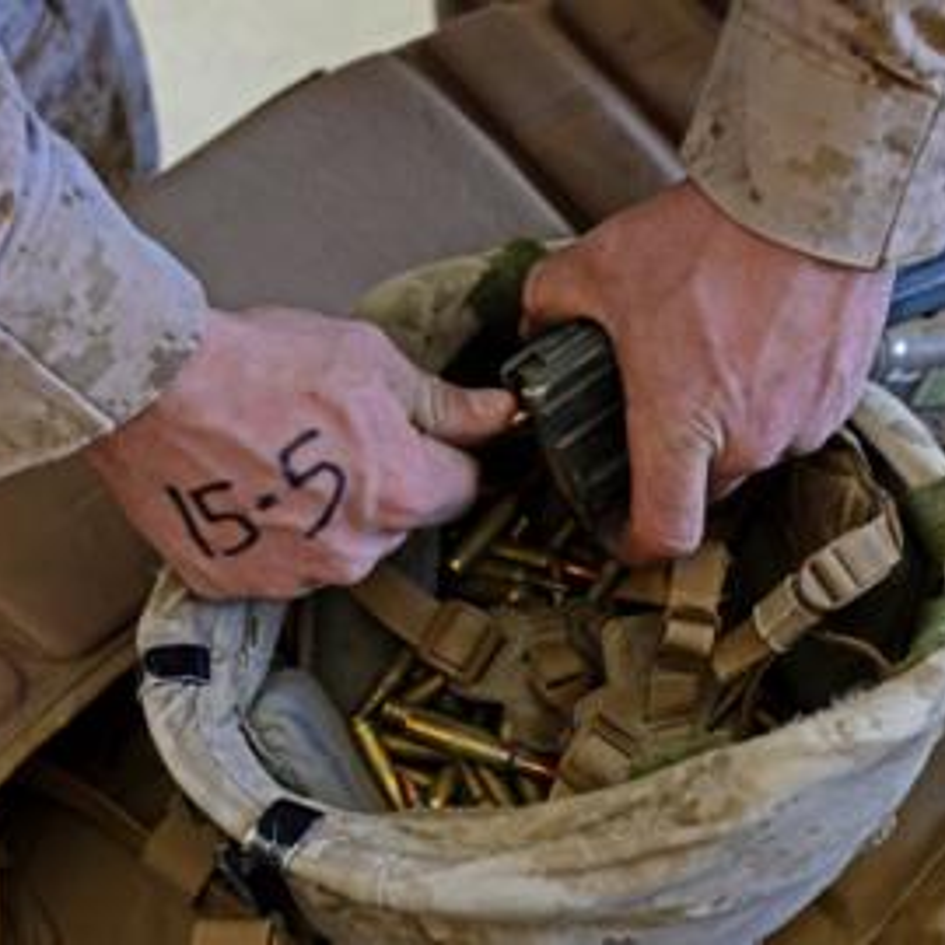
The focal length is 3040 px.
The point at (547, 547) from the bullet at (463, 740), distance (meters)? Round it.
about 0.07m

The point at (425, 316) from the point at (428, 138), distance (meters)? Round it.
about 0.16m

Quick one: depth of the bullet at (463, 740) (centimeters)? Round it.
about 91cm

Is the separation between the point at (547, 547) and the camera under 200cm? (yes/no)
yes

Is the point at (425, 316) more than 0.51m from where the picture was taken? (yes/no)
yes

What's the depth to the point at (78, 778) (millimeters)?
about 948mm

